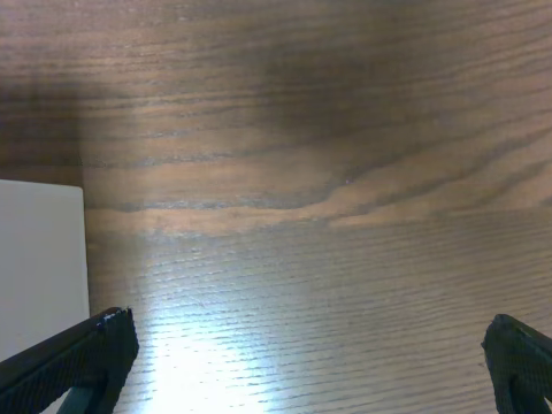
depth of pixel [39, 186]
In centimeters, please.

Around 22.7 cm

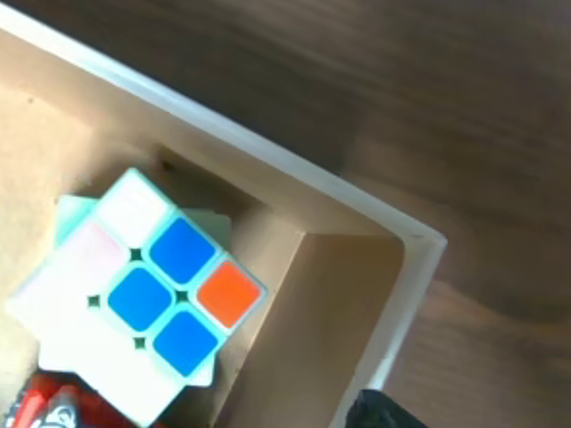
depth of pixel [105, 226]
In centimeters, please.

Around 17.7 cm

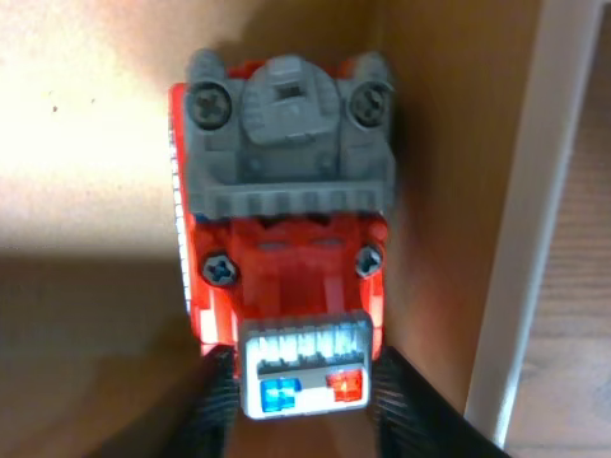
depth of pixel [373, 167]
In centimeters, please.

Around 10.9 cm

